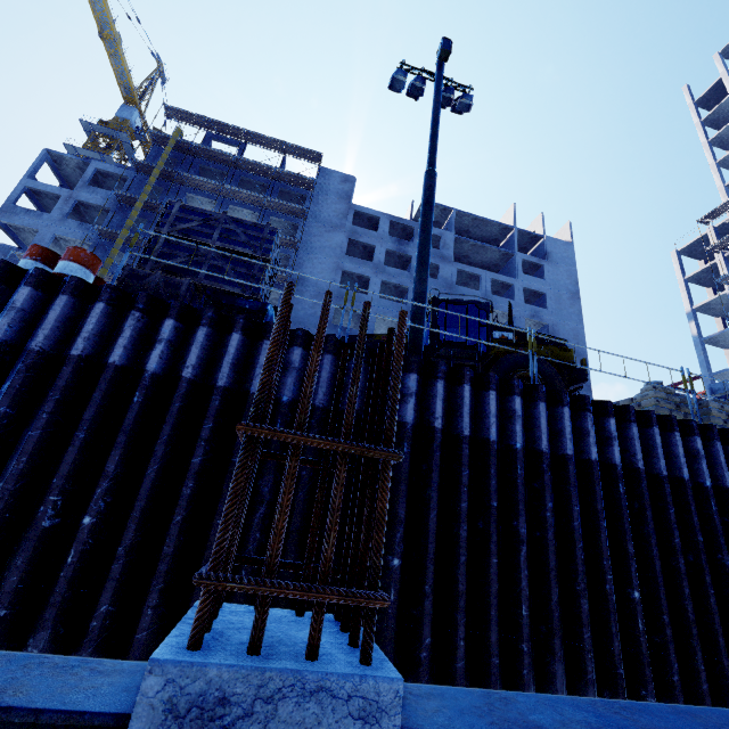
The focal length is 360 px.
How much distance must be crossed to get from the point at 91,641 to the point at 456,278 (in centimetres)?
3896

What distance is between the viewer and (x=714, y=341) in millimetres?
37906

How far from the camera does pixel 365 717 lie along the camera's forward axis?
0.87m

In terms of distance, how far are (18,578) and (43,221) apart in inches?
1489

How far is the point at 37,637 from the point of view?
4.00m

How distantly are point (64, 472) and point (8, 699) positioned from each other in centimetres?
481

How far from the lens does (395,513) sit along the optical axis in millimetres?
5387

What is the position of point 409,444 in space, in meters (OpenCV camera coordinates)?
(0.72, 1.28, 5.80)

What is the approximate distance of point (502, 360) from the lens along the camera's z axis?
9734mm

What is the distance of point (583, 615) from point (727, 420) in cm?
705

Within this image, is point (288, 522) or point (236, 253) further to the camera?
point (236, 253)

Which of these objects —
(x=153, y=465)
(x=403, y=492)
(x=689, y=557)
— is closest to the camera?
(x=153, y=465)

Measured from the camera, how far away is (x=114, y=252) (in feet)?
93.4

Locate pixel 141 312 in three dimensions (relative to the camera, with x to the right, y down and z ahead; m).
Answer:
(-3.42, -0.80, 5.60)

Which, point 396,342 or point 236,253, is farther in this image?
point 236,253

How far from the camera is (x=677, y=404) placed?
897cm

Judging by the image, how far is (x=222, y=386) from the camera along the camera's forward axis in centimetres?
545

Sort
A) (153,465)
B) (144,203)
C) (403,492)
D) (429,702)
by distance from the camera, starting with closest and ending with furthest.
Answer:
1. (429,702)
2. (153,465)
3. (403,492)
4. (144,203)

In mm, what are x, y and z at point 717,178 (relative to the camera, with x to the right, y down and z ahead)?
(42677, -22545, 44125)

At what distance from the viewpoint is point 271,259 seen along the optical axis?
756cm

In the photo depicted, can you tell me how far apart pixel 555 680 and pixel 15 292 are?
951 cm

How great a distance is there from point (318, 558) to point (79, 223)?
38.3 meters

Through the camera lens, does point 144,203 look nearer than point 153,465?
No
